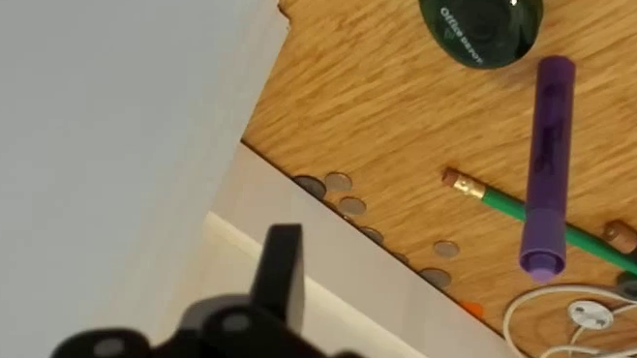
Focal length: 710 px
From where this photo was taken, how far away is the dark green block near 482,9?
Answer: 304 millimetres
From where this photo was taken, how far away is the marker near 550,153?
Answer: 295 millimetres
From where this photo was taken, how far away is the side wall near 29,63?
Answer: 255 millimetres
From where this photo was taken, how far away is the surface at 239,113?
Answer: 315 millimetres
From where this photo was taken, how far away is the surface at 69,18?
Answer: 272 millimetres
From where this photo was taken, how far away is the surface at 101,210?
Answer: 253 millimetres
